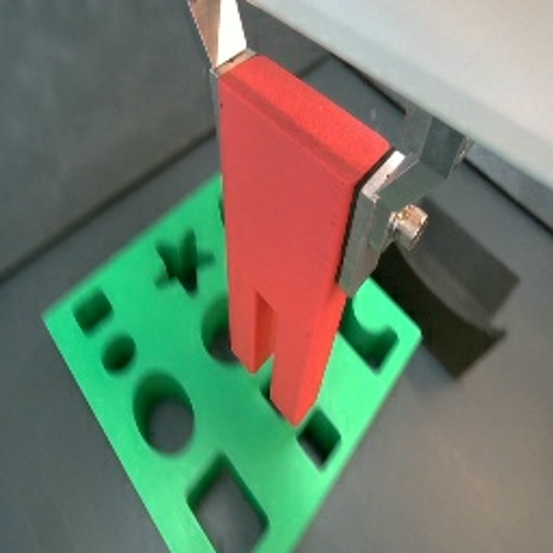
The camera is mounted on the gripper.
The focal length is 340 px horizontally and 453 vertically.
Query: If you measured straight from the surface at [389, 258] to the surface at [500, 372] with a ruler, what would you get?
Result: 5.7 inches
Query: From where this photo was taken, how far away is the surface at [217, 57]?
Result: 5.1 inches
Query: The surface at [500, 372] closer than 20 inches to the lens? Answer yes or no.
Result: Yes
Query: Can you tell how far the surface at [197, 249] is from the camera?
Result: 12.5 inches
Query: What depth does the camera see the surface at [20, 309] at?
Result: 13.0 inches
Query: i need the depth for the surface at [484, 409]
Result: 12.7 inches
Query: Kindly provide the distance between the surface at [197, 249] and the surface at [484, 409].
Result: 11.8 inches
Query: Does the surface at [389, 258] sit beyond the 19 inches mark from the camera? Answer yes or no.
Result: No
